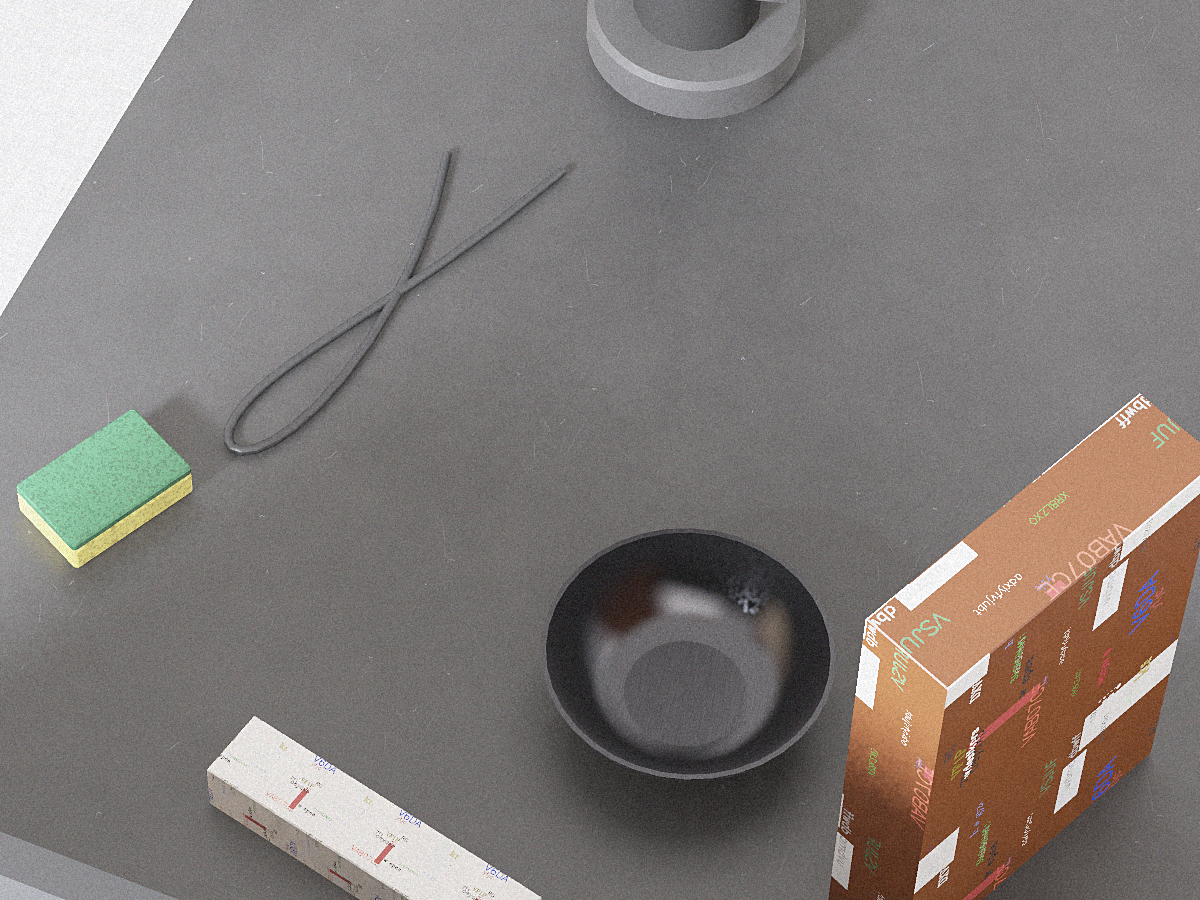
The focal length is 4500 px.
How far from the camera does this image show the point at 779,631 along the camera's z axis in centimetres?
253.2

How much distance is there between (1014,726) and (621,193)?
555mm

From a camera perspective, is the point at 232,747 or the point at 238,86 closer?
the point at 232,747

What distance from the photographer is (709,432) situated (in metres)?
2.63

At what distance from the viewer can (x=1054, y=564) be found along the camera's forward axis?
2237 millimetres

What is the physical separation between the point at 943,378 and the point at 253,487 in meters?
0.41

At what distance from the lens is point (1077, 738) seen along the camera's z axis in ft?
7.87

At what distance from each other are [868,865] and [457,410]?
0.42 m

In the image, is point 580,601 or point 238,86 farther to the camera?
point 238,86

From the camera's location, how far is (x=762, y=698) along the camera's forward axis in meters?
2.52

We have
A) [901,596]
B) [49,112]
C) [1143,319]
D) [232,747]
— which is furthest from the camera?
[49,112]

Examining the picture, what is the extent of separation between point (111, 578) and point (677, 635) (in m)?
0.32

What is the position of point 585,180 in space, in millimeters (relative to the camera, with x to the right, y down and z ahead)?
(-9, -164, 2736)

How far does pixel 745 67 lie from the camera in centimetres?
274.4

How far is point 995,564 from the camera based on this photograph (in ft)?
7.34

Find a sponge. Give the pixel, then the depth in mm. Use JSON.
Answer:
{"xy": [104, 488], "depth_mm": 2571}

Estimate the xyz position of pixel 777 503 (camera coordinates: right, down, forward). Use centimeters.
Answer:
(10.3, 3.1, 260.5)

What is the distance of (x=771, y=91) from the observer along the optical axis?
2.77 metres
